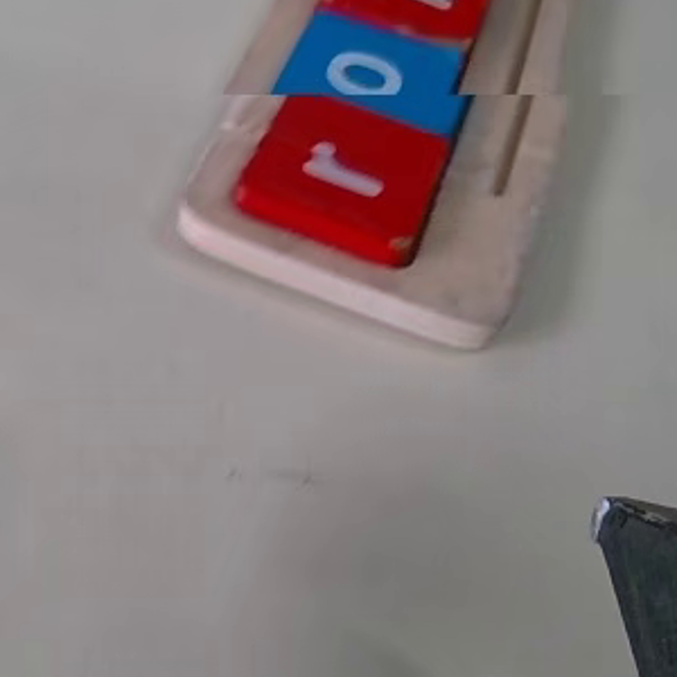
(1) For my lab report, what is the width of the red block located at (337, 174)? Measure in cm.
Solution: roughly 3.2 cm
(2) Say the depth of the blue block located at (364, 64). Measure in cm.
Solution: roughly 17.3 cm
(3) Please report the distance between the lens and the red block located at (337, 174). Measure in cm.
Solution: roughly 15.6 cm
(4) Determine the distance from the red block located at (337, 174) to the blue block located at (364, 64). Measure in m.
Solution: roughly 0.033 m
